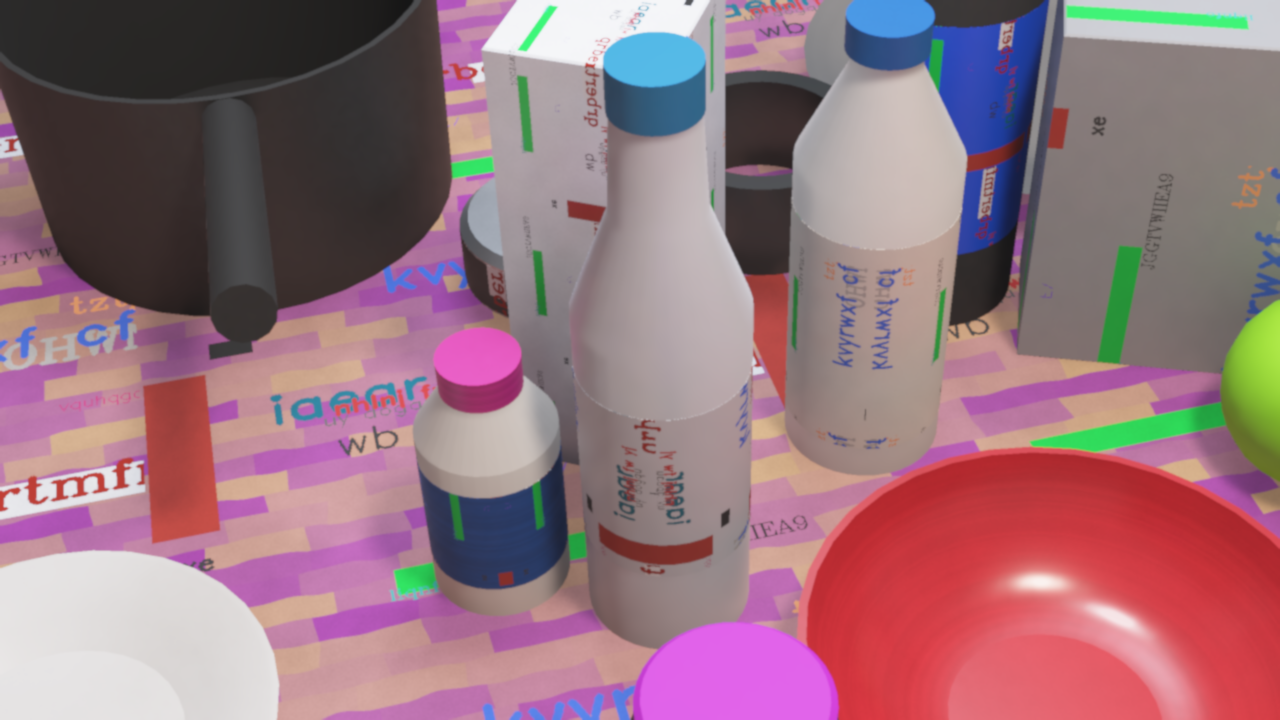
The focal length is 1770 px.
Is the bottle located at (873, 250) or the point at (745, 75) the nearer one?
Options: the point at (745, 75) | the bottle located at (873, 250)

the bottle located at (873, 250)

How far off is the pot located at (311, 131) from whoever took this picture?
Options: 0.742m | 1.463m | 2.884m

0.742m

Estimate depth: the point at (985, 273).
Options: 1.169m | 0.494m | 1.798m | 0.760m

0.760m

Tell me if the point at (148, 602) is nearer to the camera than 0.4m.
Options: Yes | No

No

